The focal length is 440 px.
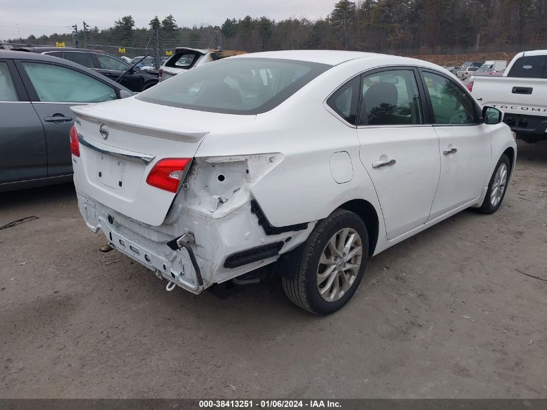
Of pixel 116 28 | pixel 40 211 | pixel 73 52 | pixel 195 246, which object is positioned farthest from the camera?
pixel 116 28

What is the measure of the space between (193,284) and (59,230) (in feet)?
8.33

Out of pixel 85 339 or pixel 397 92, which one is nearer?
pixel 85 339

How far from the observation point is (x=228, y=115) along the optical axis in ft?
8.23

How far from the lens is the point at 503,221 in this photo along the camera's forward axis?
4.98 m

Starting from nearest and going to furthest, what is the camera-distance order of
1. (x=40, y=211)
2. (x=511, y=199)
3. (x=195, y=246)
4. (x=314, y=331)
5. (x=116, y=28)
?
(x=195, y=246)
(x=314, y=331)
(x=40, y=211)
(x=511, y=199)
(x=116, y=28)

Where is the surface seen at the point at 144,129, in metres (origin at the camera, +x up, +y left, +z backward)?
(0.41, 0.70, -2.37)

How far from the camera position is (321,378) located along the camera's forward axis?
244 cm

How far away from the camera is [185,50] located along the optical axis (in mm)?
11303

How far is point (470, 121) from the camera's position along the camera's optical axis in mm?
4236

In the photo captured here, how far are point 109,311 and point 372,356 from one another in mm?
1766

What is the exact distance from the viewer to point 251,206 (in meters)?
2.24

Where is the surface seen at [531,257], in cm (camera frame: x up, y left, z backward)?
(-49, -241, -408)

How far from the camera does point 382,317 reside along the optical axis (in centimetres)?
306

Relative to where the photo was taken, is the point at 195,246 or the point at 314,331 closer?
the point at 195,246

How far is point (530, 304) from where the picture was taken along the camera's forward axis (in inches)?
129

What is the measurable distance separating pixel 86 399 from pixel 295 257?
4.42ft

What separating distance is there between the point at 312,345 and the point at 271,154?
1.23 metres

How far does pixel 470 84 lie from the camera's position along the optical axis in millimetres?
8151

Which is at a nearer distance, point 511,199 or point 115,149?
point 115,149

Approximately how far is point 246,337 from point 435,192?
6.64 ft

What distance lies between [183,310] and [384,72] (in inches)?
89.0

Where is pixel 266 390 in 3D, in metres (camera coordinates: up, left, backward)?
(-1.00, 0.04, -2.35)
